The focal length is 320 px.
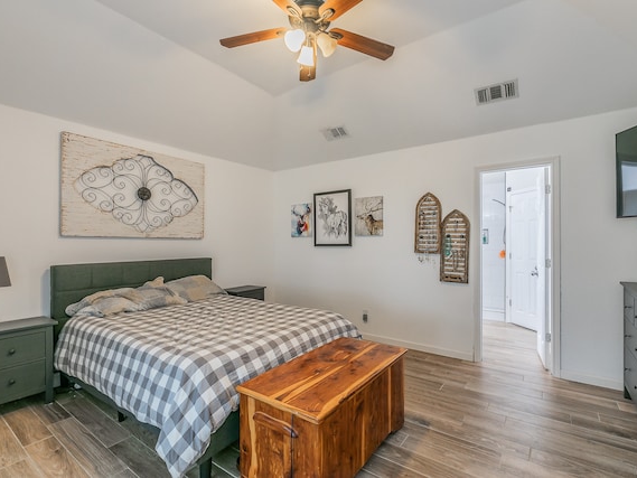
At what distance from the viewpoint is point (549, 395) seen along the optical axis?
8.67 ft

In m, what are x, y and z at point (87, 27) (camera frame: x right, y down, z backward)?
(-1.71, -1.58, -2.42)

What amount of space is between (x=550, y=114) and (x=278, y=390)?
3299mm

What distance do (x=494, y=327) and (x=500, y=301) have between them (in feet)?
2.04

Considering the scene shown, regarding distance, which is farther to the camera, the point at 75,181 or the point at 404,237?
the point at 404,237

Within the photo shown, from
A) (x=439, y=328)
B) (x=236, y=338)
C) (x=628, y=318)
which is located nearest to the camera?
(x=236, y=338)

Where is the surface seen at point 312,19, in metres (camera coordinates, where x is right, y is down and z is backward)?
(-0.03, -1.30, -1.89)

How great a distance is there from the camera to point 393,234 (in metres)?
3.96

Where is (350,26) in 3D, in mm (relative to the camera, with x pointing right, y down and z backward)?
(258, -1674, -2506)

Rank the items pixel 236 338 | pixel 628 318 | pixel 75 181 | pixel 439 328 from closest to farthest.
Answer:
pixel 236 338 → pixel 628 318 → pixel 75 181 → pixel 439 328

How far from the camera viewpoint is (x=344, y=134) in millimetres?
3928

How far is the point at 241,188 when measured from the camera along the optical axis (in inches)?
182

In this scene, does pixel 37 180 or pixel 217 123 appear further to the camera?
pixel 217 123

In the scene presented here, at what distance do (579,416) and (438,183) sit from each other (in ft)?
7.99

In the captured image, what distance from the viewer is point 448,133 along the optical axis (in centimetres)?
346

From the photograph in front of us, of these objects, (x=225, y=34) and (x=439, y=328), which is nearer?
(x=225, y=34)

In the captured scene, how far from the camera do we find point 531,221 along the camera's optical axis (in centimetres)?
462

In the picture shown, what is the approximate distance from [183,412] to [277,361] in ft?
1.94

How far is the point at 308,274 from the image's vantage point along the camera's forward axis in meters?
4.76

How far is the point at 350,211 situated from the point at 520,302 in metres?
3.05

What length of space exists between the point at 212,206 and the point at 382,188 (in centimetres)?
224

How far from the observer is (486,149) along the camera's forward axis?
3341 millimetres

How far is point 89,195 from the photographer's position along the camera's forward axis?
3150mm
